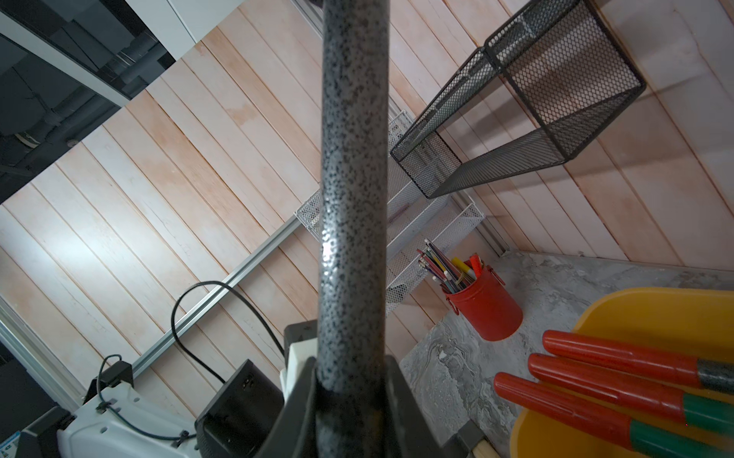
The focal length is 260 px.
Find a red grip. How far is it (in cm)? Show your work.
Location: (633, 358)
Opposite edges: (620, 370), (625, 343)
Size in the image = sqrt((625 - 620)^2 + (370 - 343)^2) = 27 px
True size: about 2.4 cm
Depth = focal length * true size / size in the image = 260 * 2.4 / 27 = 23.1 cm
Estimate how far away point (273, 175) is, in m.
0.683
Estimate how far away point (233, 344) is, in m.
0.655
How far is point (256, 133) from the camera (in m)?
0.683
